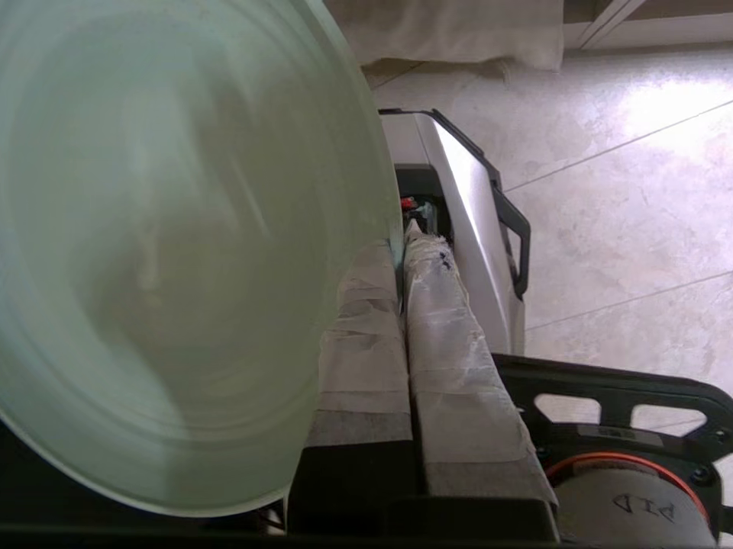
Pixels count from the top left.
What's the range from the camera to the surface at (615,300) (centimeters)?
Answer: 112.7 centimeters
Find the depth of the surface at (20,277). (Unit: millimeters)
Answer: 186 millimeters
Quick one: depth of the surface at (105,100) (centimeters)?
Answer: 17.0 centimeters
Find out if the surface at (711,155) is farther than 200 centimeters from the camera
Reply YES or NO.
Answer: NO
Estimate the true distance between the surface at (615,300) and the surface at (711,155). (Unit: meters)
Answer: 0.349 meters
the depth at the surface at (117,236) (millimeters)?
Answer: 188 millimeters
